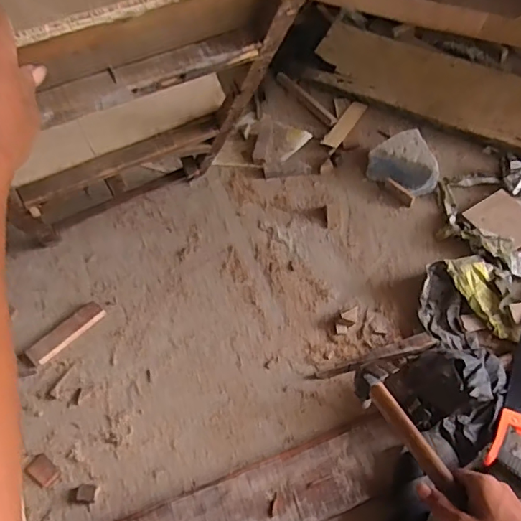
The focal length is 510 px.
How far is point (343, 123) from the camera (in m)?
1.17
